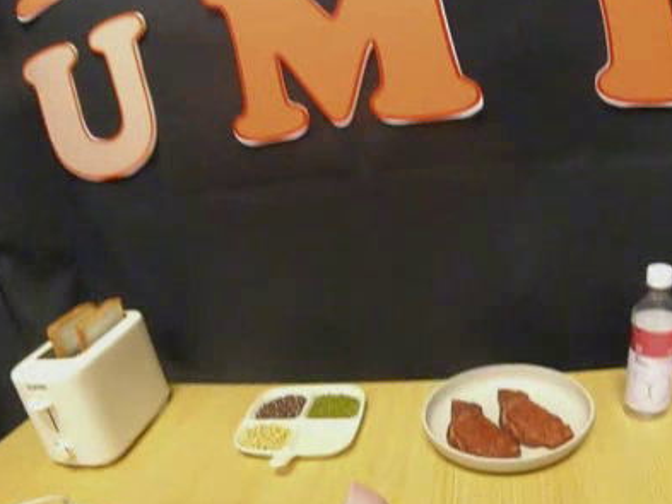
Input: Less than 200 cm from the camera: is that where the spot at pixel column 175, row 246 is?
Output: yes
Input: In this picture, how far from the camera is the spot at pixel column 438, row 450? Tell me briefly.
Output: The spot at pixel column 438, row 450 appears at a camera distance of 54.1 cm.
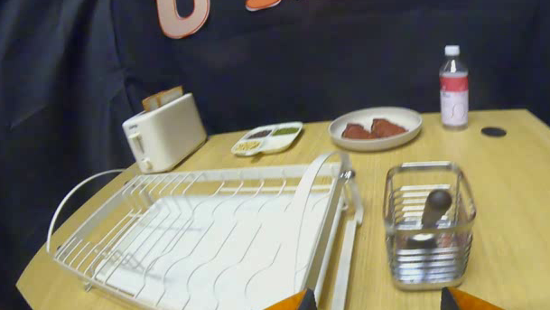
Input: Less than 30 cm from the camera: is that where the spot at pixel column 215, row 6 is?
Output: no
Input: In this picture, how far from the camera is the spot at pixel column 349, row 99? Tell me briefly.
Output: The spot at pixel column 349, row 99 appears at a camera distance of 75.5 cm.
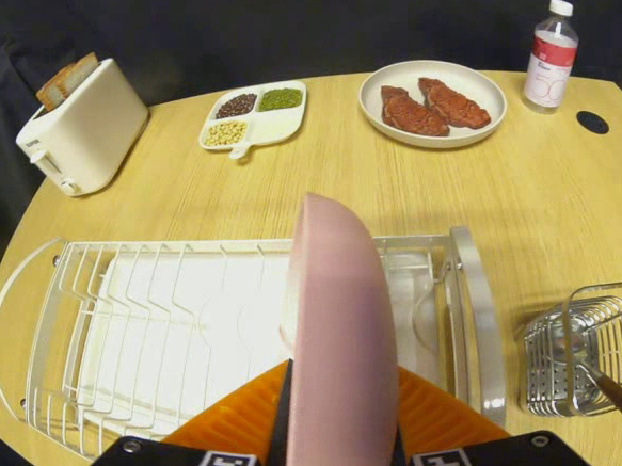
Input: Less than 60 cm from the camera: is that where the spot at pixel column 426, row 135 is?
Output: yes
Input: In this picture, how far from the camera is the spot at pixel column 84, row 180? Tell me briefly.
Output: The spot at pixel column 84, row 180 appears at a camera distance of 42.7 cm.
